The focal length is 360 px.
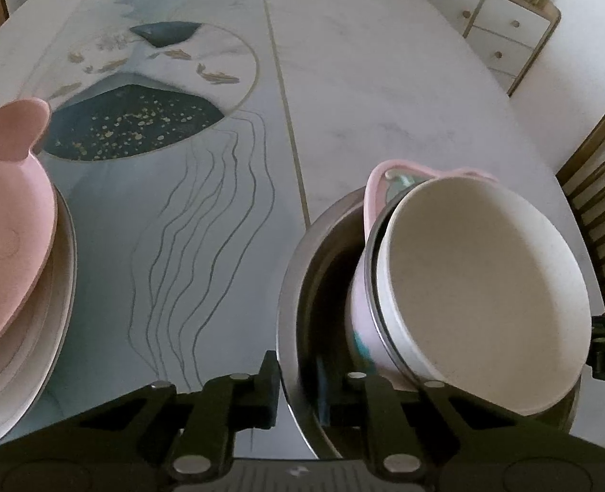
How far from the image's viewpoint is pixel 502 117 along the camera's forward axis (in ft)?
1.20

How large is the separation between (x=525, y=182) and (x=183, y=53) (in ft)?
1.25

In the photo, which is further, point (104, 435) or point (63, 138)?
point (63, 138)

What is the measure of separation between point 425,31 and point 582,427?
53.5 cm

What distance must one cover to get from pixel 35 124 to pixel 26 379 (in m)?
0.17

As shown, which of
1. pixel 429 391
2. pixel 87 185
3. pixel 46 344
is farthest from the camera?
pixel 87 185

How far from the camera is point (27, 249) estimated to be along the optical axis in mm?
172

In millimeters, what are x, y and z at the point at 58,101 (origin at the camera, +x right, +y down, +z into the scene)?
(-243, -151, 276)

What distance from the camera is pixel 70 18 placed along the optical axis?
1.208 feet

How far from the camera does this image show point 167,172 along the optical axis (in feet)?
0.81

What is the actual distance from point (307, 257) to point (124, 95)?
25.7 cm

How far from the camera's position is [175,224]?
229 millimetres

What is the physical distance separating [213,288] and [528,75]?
1.31m

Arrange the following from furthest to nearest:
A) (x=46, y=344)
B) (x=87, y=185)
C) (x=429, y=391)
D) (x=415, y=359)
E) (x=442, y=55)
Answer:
(x=442, y=55), (x=87, y=185), (x=46, y=344), (x=415, y=359), (x=429, y=391)

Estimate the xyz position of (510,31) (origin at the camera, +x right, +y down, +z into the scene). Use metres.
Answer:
(0.649, -0.686, 0.835)

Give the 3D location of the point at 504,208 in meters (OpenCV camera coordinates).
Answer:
(0.100, -0.020, 0.157)

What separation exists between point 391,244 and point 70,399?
193 millimetres

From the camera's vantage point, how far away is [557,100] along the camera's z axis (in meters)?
0.87

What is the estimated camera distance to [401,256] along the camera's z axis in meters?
0.15

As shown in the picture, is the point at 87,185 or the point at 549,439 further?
the point at 87,185

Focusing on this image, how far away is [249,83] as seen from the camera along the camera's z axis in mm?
312

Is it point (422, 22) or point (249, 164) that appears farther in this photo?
point (422, 22)

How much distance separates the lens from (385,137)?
302mm
